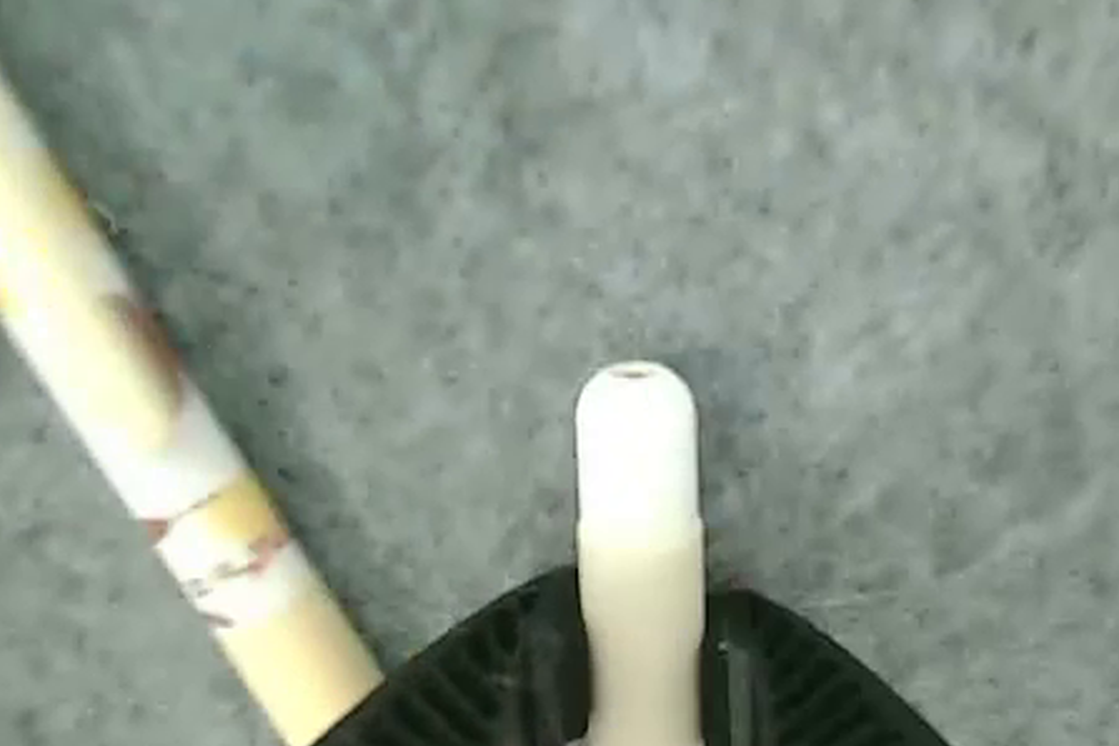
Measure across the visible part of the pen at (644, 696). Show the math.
True size ≈ 1.1 cm
Opposite edges: (594, 699), (699, 693)
Size in the image = √((699 - 594)² + (699 - 693)²) = 105 px
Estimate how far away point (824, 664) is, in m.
0.109
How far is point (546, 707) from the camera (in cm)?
10.9
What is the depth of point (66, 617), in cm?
11.9
